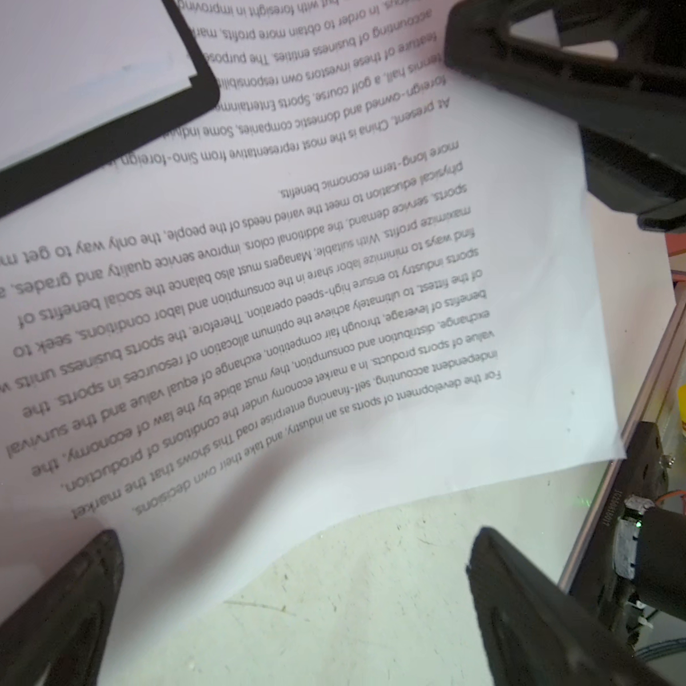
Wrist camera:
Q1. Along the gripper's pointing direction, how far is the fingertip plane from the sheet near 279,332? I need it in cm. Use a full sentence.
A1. Along the gripper's pointing direction, the sheet near 279,332 lies ahead of the fingertips by 5.0 cm.

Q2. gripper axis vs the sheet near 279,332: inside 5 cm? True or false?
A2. True

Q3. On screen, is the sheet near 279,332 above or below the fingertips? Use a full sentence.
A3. The sheet near 279,332 appears above the fingertips in the shot.

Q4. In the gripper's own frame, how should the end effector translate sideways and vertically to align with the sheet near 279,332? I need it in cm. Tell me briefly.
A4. You'd move 0.3 cm left and 3.4 cm up.

